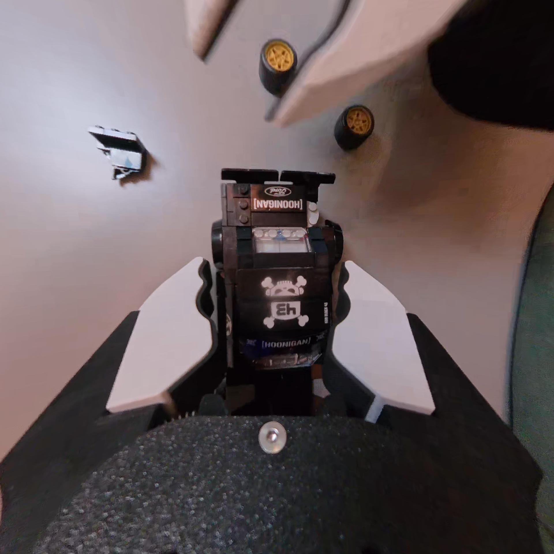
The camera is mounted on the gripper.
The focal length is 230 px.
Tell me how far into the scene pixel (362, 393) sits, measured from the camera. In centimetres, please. 6.4 centimetres or so.
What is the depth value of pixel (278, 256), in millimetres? 122 millimetres or so.
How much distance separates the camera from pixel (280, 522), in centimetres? I'd say 3.8 centimetres.
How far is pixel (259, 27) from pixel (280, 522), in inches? I get 9.5 inches.
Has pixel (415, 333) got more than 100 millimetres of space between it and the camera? No.
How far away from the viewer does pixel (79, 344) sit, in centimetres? Roughly 14.0 centimetres from the viewpoint.
